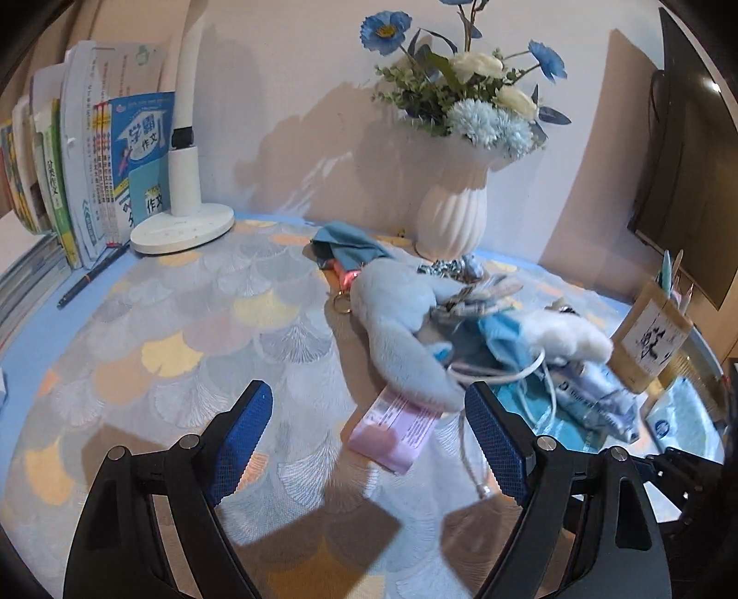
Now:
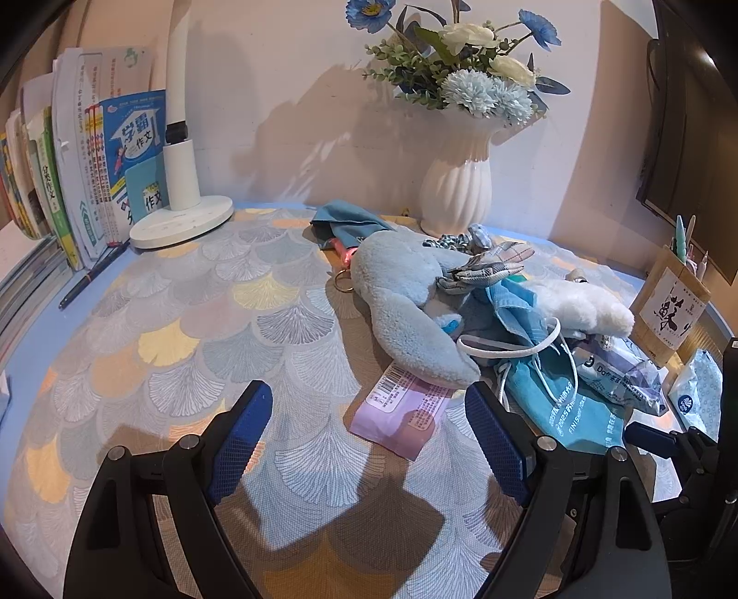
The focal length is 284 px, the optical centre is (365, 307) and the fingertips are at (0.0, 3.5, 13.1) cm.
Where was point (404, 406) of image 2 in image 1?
[397, 425]
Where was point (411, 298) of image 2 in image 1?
[406, 325]
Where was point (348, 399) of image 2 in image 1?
[345, 417]
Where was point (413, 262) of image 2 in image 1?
[410, 293]
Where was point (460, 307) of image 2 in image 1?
[451, 334]
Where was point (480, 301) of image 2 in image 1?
[470, 330]
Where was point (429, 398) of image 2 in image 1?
[419, 419]
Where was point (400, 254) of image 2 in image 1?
[397, 284]
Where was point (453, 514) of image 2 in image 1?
[438, 523]
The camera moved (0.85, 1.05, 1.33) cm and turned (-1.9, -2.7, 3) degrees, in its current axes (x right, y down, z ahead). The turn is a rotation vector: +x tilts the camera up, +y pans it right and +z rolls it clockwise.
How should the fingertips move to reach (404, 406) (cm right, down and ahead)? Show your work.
In image 1: (397, 425)
Lens distortion: small
Corrected for the turn = (397, 425) rotated by (1.9, 2.7, -3) degrees = (416, 413)
Disparity in x = 416 - 404 = 12 px
Pixels from centre = 416 - 365 = 51 px
Depth = (focal length × move right - pixels from centre × move ahead) / disparity = (284 × 0.85 - 51 × 1.33) / 12 = (241.4 - 67.83) / 12 = 173.57 / 12 = 14.5 cm
Right of the camera ≈ 2.1 cm
Down from the camera ≈ 5.3 cm
Offset = (right, down, depth) - fingertips = (2.1, 5.3, 14.5) - (0.0, 3.5, 13.1) = (2.1, 1.8, 1.4) cm
Would the fingertips close on that exact spot? no
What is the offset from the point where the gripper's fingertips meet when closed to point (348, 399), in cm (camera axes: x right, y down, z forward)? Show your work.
In image 1: (345, 417)
Lens distortion: small
Corrected for the turn = (345, 417) rotated by (1.9, 2.7, -3) degrees = (364, 407)
Disparity in x = 364 - 348 = 16 px
Pixels from centre = 364 - 365 = -1 px
Depth = (focal length × move right - pixels from centre × move ahead) / disparity = (284 × 0.85 - (-1) × 1.33) / 16 = (241.4 - (-1.33)) / 16 = 242.73 / 16 = 15.2 cm
Right of the camera ≈ -1.0 cm
Down from the camera ≈ 5.1 cm
Offset = (right, down, depth) - fingertips = (-1.0, 5.1, 15.2) - (0.0, 3.5, 13.1) = (-1.0, 1.6, 2.1) cm
Would the fingertips close on that exact spot? no
